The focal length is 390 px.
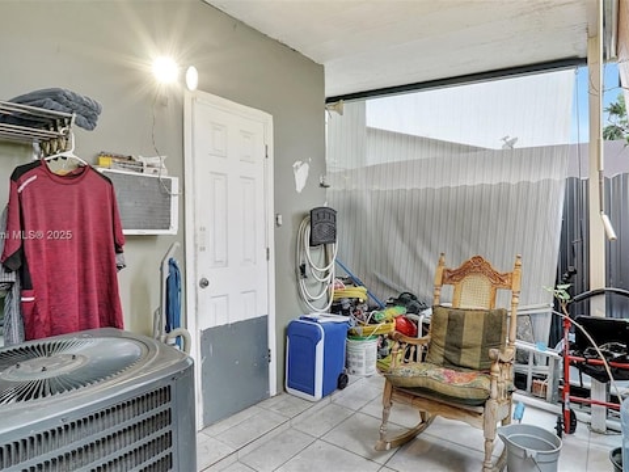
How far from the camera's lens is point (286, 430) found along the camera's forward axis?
2.69 meters

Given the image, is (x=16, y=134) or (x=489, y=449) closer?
(x=16, y=134)

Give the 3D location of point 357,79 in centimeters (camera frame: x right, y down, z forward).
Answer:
(48, -176, 431)

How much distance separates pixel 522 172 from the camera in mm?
3793

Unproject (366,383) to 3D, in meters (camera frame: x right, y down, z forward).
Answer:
(0.47, 1.32, 3.45)

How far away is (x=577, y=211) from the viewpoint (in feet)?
11.8

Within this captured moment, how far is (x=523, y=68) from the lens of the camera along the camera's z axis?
388cm

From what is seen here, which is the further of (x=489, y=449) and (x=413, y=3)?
(x=413, y=3)

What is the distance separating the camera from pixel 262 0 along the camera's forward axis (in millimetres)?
2664

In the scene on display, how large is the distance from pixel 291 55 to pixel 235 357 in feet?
8.50

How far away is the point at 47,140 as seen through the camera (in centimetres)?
176

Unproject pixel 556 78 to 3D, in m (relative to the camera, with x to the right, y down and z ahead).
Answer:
(2.36, -1.54, 3.70)

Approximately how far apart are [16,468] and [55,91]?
1412 mm

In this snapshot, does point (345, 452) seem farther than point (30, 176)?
Yes

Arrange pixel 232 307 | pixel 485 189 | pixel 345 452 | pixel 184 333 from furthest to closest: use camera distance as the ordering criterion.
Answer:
1. pixel 485 189
2. pixel 232 307
3. pixel 345 452
4. pixel 184 333

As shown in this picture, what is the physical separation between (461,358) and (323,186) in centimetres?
201

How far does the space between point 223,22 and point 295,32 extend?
603mm

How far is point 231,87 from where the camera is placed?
2.87m

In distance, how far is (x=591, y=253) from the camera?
3.05 m

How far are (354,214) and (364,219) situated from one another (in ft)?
0.56

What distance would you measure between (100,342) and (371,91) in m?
4.31

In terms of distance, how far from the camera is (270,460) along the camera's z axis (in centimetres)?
234

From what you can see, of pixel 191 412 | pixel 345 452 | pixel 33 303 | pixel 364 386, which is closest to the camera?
pixel 191 412
